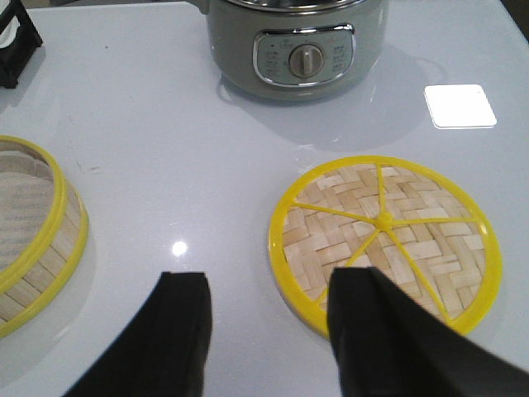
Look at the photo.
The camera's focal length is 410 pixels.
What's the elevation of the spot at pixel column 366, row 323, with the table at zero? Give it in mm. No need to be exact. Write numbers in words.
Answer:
Two hundred eighty-five millimetres
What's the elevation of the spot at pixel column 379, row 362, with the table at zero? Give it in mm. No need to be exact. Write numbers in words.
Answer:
Two hundred ninety-two millimetres
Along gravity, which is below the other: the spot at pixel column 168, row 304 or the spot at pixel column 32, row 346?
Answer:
The spot at pixel column 32, row 346
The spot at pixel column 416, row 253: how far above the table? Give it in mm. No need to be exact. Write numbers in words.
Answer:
Thirty-seven millimetres
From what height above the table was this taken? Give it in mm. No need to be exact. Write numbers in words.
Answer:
Three hundred seventy-six millimetres
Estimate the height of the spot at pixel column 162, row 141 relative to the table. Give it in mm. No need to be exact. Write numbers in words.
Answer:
Zero millimetres
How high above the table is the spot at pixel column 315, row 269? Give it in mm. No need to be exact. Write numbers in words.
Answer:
Twenty-eight millimetres
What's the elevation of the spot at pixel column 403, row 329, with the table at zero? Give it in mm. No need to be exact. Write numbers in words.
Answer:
Two hundred ninety-three millimetres
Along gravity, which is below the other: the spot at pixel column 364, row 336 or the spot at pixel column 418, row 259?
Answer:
The spot at pixel column 418, row 259
